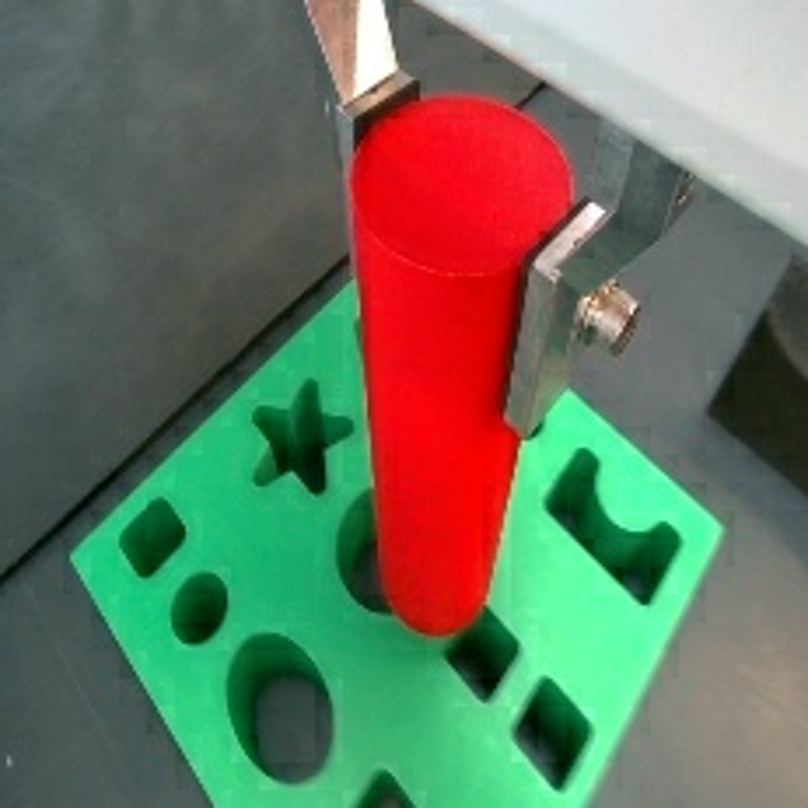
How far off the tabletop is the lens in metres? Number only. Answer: 0.293
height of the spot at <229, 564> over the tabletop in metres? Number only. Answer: 0.049
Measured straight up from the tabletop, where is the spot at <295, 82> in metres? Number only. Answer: 0.077
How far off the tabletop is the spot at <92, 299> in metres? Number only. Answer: 0.054
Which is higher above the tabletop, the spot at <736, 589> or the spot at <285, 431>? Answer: spot at <285, 431>
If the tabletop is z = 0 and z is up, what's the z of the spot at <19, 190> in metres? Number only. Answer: 0.099
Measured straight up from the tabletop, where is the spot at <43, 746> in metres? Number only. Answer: 0.000
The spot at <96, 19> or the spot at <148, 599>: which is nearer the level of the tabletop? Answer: spot at <148, 599>
